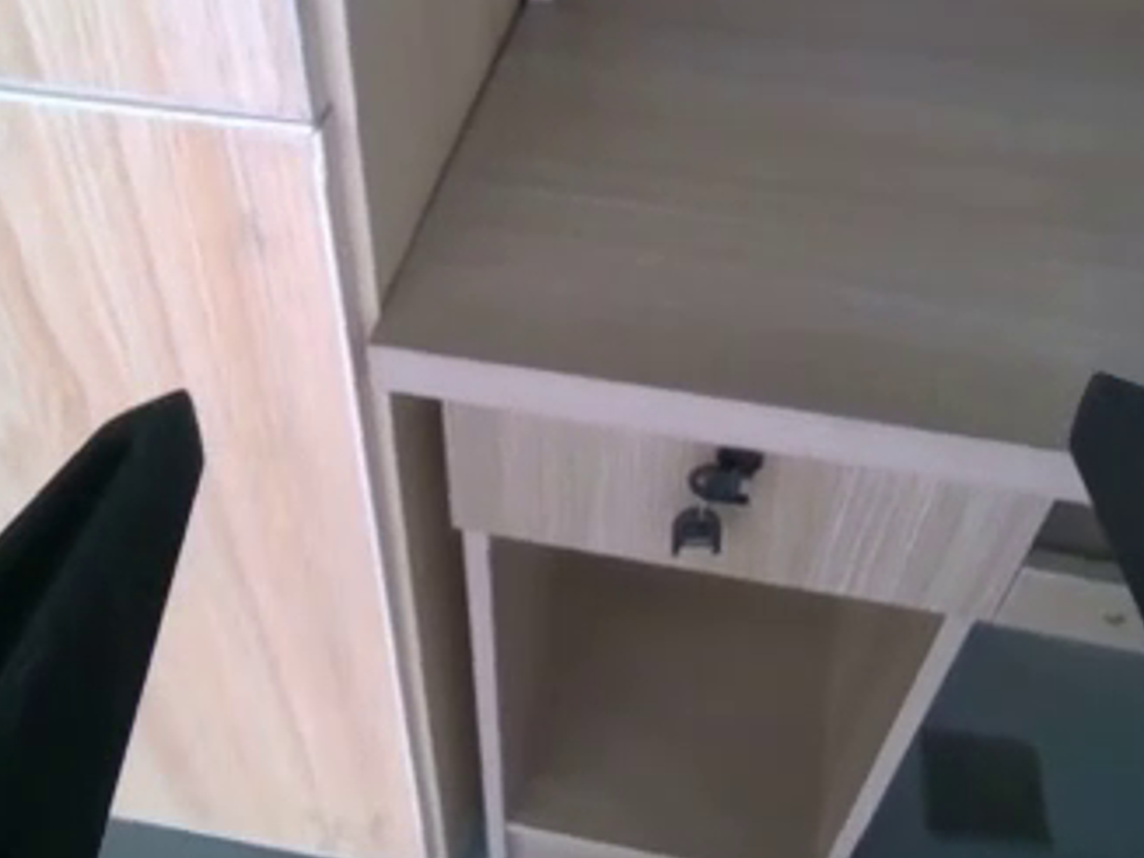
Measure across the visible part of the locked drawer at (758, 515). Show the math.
Physical span ≈ 28.7 cm
Opposite edges: (447, 463), (1020, 559)
Span in pixels = √((1020 - 447)² + (559 - 463)²) = 581 px
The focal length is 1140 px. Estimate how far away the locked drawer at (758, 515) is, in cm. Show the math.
Depth = focal length × physical span / span in pixels = 1140 × 28.7 / 581 = 56.3 cm
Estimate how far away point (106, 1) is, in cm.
41.7
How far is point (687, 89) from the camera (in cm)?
65.3
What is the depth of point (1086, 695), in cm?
116.0
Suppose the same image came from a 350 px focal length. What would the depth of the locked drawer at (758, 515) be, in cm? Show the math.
Depth = focal length × physical span / span in pixels = 350 × 28.7 / 581 = 17.3 cm
